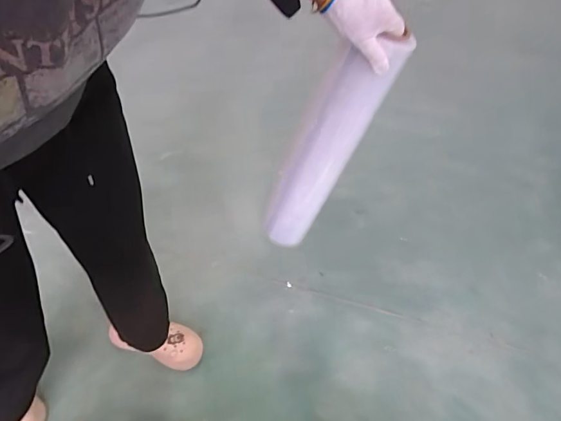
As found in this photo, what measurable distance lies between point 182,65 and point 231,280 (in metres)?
1.079

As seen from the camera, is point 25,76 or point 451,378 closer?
point 25,76

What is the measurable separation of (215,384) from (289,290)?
367 mm

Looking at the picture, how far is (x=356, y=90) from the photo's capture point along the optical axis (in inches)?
27.12

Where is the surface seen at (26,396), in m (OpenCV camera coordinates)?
(-0.554, 0.405, 0.883)

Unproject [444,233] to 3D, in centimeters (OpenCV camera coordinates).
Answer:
(69.0, 9.6, 170.6)

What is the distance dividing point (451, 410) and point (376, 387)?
0.218 metres

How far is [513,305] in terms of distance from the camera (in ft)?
4.653

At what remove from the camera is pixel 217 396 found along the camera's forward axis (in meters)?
1.096

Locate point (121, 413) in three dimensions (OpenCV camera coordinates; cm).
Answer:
(-40.9, 52.4, 104.4)

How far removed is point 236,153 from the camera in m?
1.789

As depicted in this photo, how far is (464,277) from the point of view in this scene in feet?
5.035

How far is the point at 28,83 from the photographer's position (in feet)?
0.848

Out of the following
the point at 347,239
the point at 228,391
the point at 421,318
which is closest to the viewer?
the point at 228,391

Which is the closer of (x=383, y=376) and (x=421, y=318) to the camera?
(x=383, y=376)

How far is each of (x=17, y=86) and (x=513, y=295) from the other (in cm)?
160.6

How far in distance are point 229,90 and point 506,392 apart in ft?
5.263

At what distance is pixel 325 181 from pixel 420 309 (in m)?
0.798

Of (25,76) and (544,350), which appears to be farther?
(544,350)

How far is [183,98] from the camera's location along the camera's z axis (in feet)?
6.105

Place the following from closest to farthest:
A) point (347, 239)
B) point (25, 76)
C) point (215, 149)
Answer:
point (25, 76) < point (347, 239) < point (215, 149)

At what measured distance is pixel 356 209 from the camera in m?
1.638

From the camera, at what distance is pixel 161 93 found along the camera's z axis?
1.832 metres
